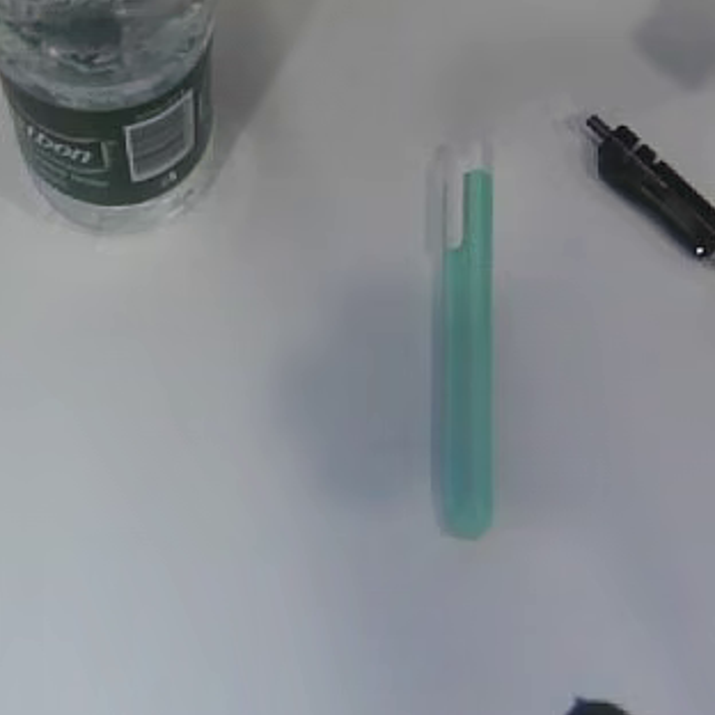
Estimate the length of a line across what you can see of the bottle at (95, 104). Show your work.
True size ~ 5.4 cm
Edges: (10, 104), (209, 104)
Size in pixels = 209 - 10 = 199 px
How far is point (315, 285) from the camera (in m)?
0.362
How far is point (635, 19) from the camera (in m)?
0.383
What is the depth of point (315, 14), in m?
0.382
